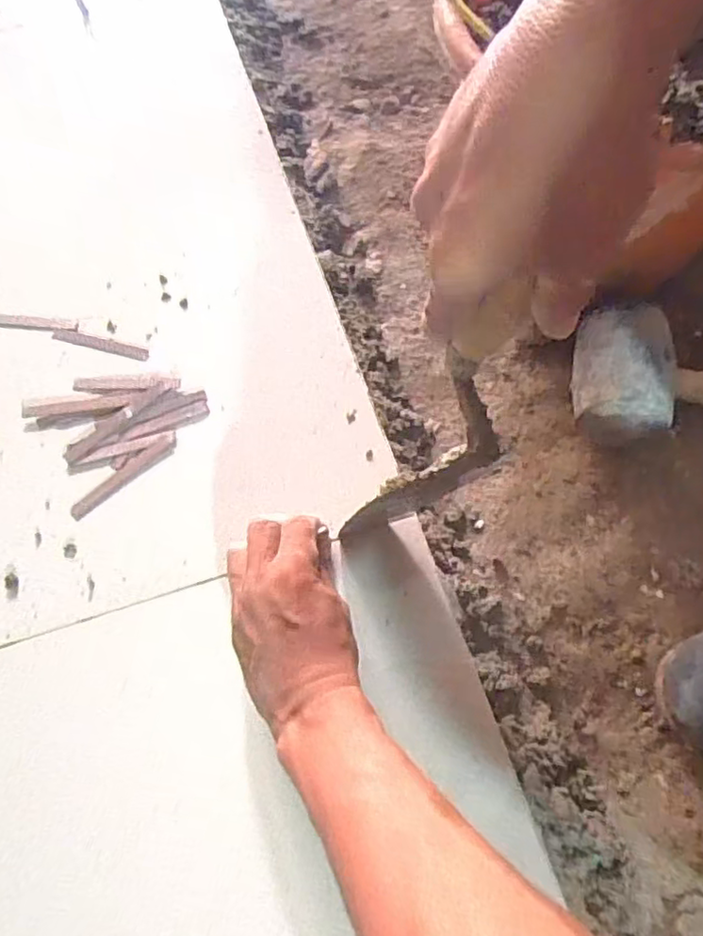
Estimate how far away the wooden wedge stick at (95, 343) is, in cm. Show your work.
Edge pixels: (53, 332), (149, 356)
Real size ≈ 7.8 cm
Apparent size = √((149 − 53)² + (356 − 332)²) = 99 px
Focal length ≈ 640 px
Distance from the camera = focal length × real size ÷ apparent size = 640 × 7.8 ÷ 99 = 50.4 cm
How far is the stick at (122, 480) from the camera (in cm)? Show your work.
Edge pixels: (70, 514), (175, 437)
Real size ≈ 9.4 cm
Apparent size = √((175 − 70)² + (514 − 437)²) = 130 px
Distance from the camera = focal length × real size ÷ apparent size = 640 × 9.4 ÷ 130 = 46.3 cm
